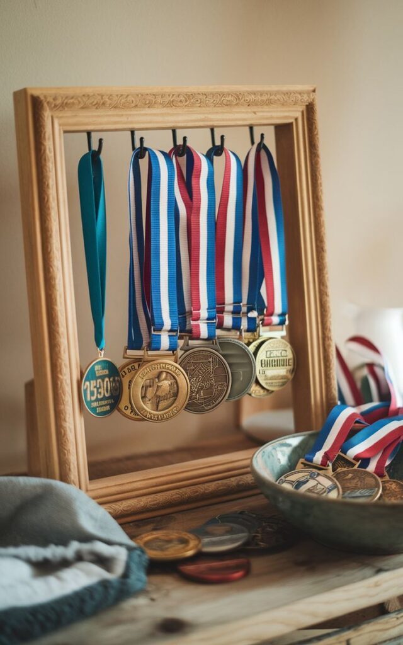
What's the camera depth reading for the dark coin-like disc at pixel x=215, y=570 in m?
0.899 metres or so.
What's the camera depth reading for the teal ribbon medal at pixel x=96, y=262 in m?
1.019 metres or so.
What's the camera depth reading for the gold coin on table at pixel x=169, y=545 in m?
0.935 metres or so.
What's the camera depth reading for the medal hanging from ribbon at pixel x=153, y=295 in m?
1.033 metres or so.
